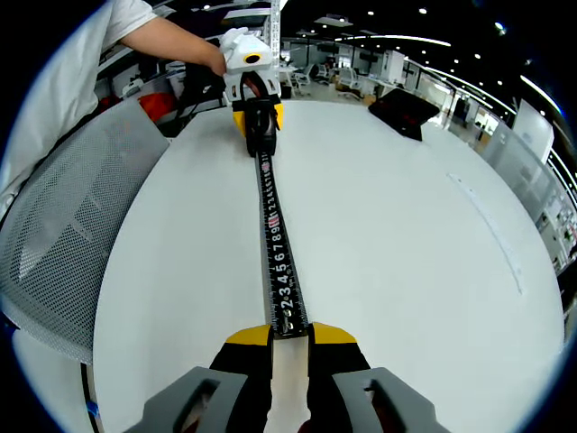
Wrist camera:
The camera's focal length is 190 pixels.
point x=291, y=198 distance from lens: 21.5 cm
point x=331, y=234 compared to point x=332, y=89, nearer: Point x=331, y=234
deeper object, point x=141, y=160 vs point x=300, y=206: Point x=141, y=160
depth separation point x=140, y=233 to point x=263, y=122: 5.7 cm
